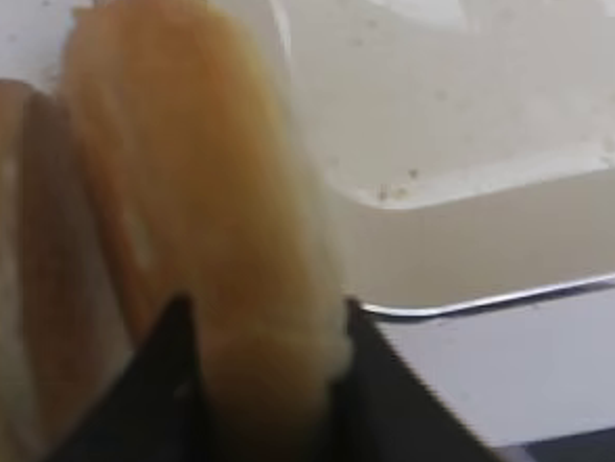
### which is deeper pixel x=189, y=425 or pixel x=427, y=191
Pixel x=427, y=191

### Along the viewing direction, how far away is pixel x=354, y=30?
19.0 centimetres

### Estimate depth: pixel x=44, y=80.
19.5 centimetres

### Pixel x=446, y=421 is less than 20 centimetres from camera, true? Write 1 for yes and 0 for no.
1

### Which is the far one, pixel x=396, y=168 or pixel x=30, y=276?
Pixel x=396, y=168

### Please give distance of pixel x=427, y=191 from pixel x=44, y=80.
7.9 centimetres

